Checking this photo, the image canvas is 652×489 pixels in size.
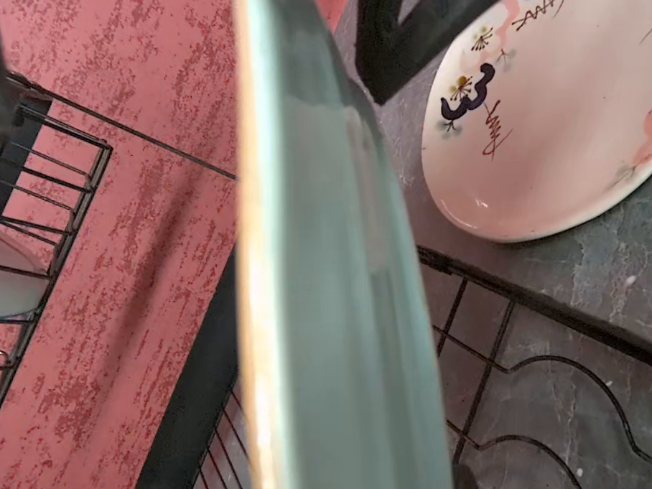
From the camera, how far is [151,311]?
2.067 feet

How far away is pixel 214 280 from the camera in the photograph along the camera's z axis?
2.142 ft

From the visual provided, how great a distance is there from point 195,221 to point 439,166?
0.387m

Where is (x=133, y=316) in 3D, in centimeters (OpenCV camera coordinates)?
(-21.8, 7.7, 62.3)

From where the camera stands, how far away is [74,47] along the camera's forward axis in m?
0.538

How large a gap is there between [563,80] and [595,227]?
0.293 feet

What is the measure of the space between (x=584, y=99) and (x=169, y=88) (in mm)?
470

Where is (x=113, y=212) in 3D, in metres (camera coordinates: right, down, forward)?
(-0.230, -0.035, 0.588)

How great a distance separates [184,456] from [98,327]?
0.681ft

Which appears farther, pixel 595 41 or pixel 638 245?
pixel 595 41

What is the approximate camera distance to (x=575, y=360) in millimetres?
216

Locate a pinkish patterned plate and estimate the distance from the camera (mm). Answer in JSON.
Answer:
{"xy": [583, 76], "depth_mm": 248}

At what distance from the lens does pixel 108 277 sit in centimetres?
60.0

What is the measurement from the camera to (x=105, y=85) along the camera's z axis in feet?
1.824

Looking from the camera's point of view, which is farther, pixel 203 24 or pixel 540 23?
pixel 203 24

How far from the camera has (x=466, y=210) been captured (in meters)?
0.276

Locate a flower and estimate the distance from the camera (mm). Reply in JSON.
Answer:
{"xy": [463, 90], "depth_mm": 330}

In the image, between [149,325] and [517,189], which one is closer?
[517,189]

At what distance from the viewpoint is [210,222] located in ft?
2.081
